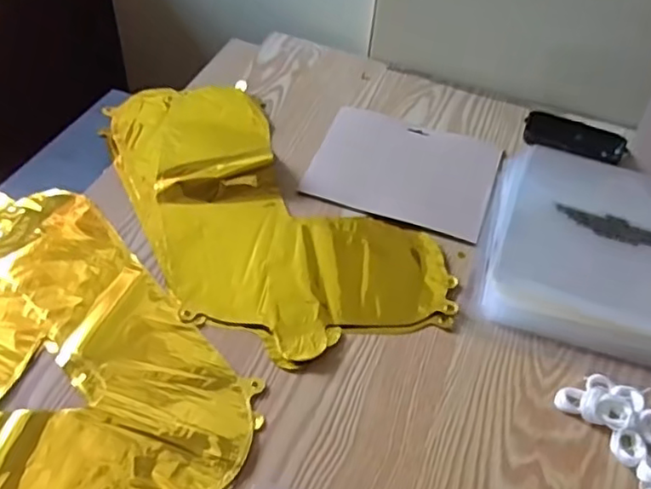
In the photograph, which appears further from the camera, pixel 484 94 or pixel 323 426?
pixel 484 94

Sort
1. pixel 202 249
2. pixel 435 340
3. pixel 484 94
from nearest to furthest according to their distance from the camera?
pixel 435 340 < pixel 202 249 < pixel 484 94

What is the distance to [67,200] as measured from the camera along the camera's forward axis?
25.13 inches

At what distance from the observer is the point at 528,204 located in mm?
642

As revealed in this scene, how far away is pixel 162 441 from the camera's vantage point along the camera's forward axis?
1.496 ft

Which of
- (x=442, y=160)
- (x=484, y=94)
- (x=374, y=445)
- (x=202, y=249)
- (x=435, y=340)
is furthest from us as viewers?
(x=484, y=94)

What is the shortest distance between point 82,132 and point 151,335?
338mm

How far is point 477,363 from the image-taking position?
1.750ft

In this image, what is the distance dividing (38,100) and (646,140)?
3.314 ft

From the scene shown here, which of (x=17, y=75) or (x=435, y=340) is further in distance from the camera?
(x=17, y=75)

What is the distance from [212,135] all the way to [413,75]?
29.7 centimetres

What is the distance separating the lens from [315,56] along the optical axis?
873mm

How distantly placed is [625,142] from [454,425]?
424mm

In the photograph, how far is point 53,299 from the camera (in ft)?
1.792

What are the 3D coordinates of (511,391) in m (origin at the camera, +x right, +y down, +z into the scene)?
(0.153, 0.122, 0.517)

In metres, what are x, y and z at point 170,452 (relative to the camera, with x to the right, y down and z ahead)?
(-0.116, 0.156, 0.451)

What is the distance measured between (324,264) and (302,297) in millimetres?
50

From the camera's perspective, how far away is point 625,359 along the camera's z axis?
0.545 metres

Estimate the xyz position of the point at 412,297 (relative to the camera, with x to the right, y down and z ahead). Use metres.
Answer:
(0.079, 0.049, 0.573)

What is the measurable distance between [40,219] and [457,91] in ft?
1.767

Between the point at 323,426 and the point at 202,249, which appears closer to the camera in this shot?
the point at 323,426

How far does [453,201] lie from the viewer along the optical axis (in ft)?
2.241

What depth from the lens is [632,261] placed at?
613 mm
